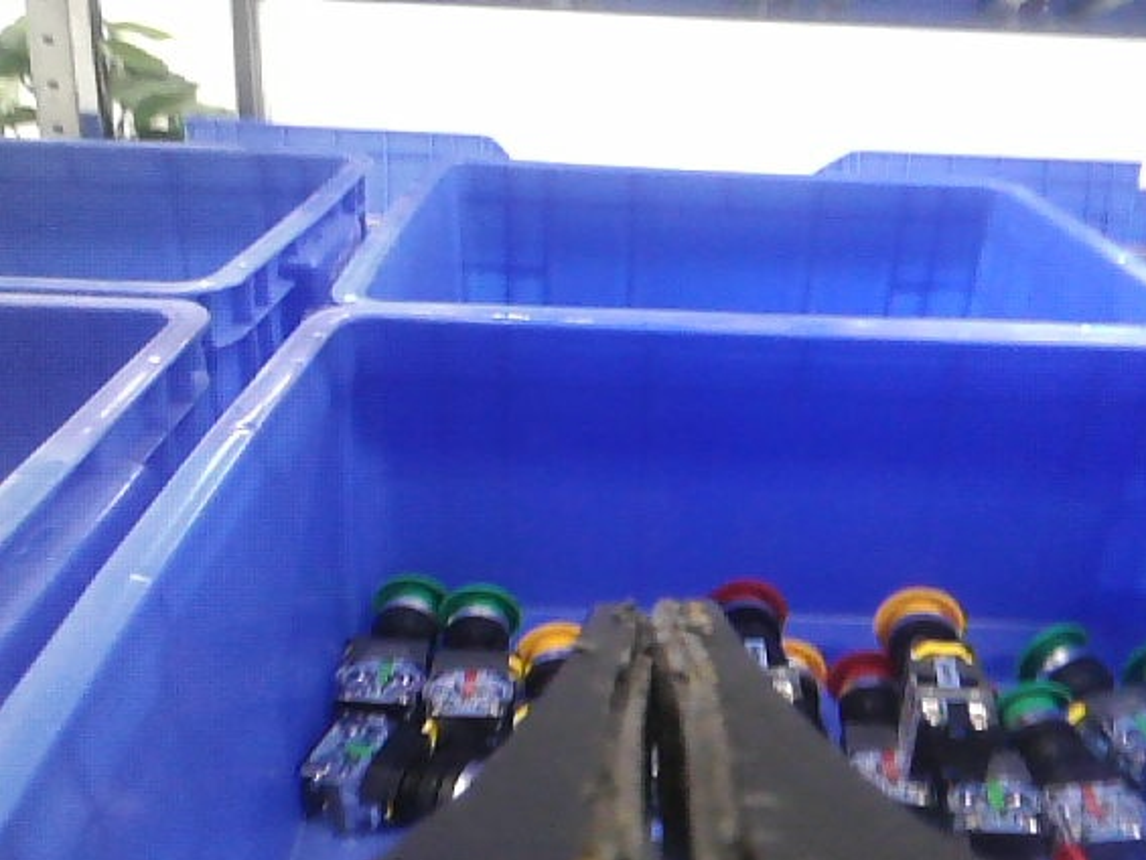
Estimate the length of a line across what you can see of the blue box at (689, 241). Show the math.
Actual size ≈ 42.1 cm
Opposite edges: (378, 230), (1134, 258)
Apparent size = sqrt((1134 - 378)^2 + (258 - 230)^2) = 757 px
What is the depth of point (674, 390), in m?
0.44
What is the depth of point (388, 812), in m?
0.37
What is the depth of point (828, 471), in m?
0.46
